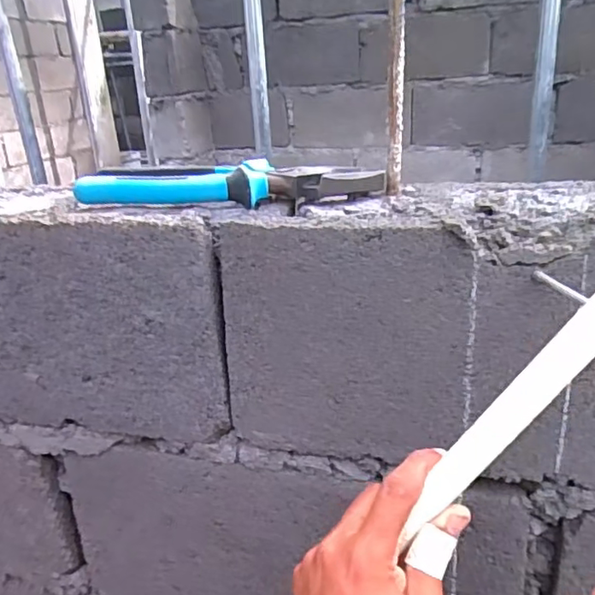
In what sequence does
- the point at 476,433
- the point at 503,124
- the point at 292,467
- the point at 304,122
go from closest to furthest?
the point at 476,433
the point at 292,467
the point at 503,124
the point at 304,122

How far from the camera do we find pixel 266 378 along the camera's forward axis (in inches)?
17.17

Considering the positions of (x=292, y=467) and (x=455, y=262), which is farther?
(x=292, y=467)

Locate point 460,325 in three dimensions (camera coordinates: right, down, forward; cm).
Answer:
(10.7, 1.8, 37.9)

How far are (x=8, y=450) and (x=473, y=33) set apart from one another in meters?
1.751

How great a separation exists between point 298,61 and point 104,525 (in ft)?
5.741

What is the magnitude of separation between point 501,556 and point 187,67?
1918mm

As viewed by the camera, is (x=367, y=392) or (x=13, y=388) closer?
(x=367, y=392)

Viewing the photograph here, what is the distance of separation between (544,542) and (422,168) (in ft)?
5.592

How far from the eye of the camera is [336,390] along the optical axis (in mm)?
424

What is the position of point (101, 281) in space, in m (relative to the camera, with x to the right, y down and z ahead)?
(-0.150, -0.012, 0.442)

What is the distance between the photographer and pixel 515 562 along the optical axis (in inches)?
17.27

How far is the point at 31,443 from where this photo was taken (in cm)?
53.1

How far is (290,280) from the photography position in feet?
1.312

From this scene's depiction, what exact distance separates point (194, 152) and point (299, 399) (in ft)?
5.690

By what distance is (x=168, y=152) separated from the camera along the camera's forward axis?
2.002 meters

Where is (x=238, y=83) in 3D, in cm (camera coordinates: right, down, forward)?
(-21.2, -77.6, 209.7)

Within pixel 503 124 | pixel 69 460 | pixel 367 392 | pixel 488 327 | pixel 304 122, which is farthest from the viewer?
pixel 304 122

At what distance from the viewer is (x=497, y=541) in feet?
1.436

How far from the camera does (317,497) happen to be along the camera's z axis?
467 millimetres

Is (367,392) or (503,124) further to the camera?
(503,124)

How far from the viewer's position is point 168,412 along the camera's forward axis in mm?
474

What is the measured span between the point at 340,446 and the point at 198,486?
13.8cm
